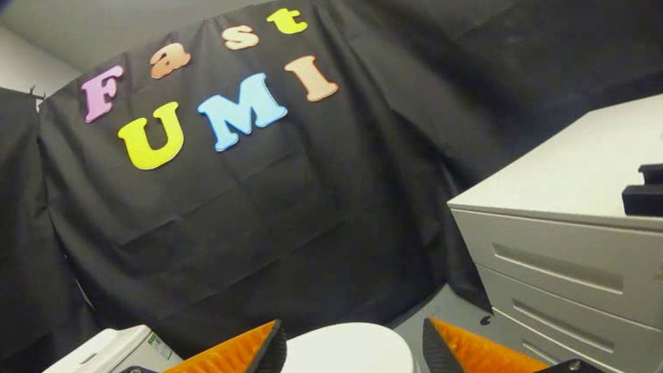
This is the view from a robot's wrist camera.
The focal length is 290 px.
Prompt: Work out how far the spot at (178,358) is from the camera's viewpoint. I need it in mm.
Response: Around 460 mm.

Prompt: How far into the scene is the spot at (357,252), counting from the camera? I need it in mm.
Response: Around 1182 mm.

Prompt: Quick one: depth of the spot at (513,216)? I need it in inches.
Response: Around 12.1 in.

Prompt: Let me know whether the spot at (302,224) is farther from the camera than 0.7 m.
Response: Yes.

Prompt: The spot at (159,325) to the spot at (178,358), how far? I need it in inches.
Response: Around 24.3 in.

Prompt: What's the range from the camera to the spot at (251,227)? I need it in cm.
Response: Around 111.2 cm.

